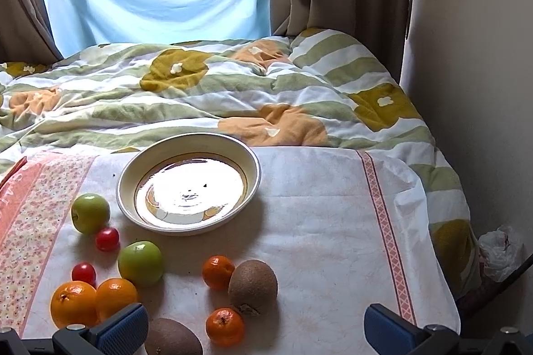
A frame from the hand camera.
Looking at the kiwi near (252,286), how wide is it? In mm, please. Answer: Around 49 mm.
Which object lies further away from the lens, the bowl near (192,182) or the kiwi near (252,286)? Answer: The bowl.
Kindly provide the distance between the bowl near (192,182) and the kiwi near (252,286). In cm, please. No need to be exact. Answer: Around 21 cm.
